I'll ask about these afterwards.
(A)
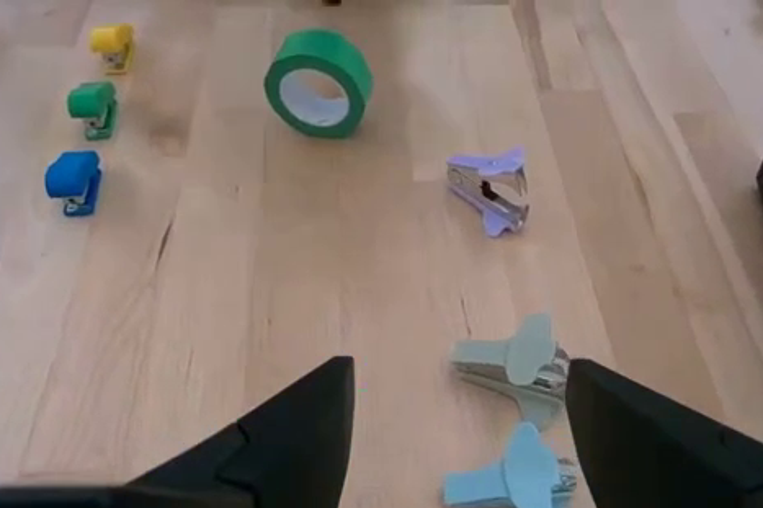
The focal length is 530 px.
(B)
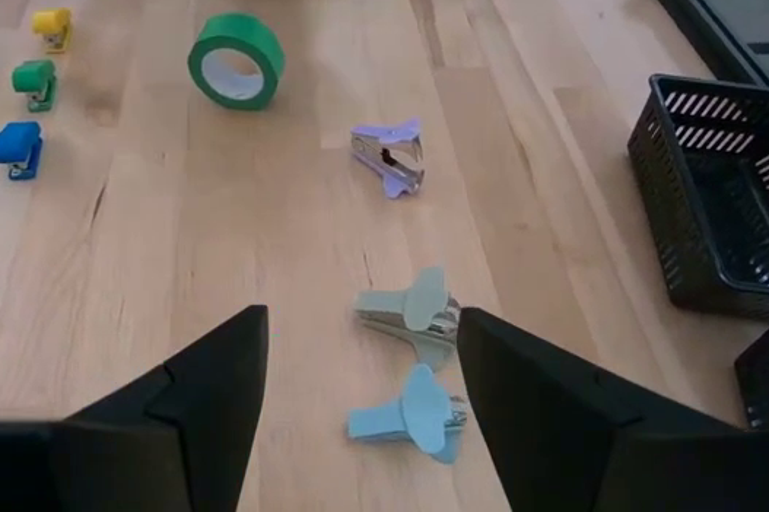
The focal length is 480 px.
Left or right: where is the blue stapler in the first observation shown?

left

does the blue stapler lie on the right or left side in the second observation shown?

left

